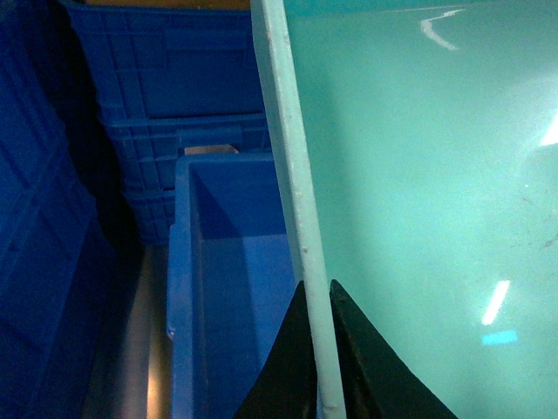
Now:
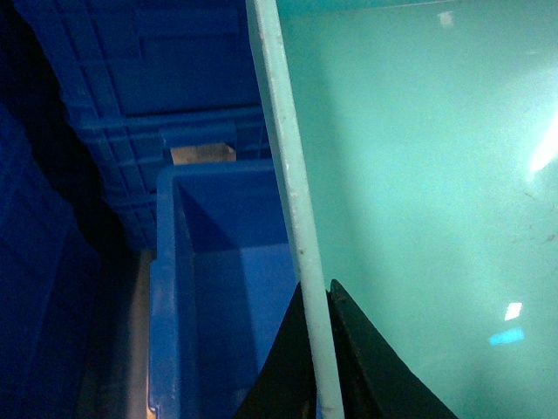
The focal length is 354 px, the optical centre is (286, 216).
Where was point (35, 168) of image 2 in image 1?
[69, 161]
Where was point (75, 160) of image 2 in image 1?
[99, 159]
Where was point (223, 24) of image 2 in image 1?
[235, 42]
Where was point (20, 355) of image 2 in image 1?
[49, 319]
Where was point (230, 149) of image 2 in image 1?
[236, 151]
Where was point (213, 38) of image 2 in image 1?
[226, 53]
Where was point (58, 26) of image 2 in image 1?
[103, 41]
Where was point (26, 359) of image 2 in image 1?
[53, 323]
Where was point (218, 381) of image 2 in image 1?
[222, 348]
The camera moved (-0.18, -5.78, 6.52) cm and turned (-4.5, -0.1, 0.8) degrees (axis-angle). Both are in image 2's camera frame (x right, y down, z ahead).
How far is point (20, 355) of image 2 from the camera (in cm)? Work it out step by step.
Match in image 1: (49, 319)
Lens distortion: small
With the camera's turn undone = (49, 319) rotated by (4.5, 0.1, -0.8) degrees = (56, 293)
Parallax in y = 293 - 355 = -62 px
Pixels from centre = 293 - 216 = 77 px
Depth = (focal length * move down - pixels from centre * move ahead) / parallax = (354 * (-5.78) - 77 * 6.52) / (-62) = (-2046.12 - 502.04) / (-62) = -2548.16 / (-62) = 41.1 cm
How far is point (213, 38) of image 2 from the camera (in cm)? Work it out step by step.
Match in image 1: (226, 53)
Lens distortion: small
With the camera's turn undone = (226, 53) rotated by (4.5, 0.1, -0.8) degrees = (222, 19)
Parallax in y = 19 - 38 = -19 px
Pixels from centre = 19 - 216 = -197 px
Depth = (focal length * move down - pixels from centre * move ahead) / parallax = (354 * (-5.78) - (-197) * 6.52) / (-19) = (-2046.12 - (-1284.44)) / (-19) = -761.68 / (-19) = 40.1 cm
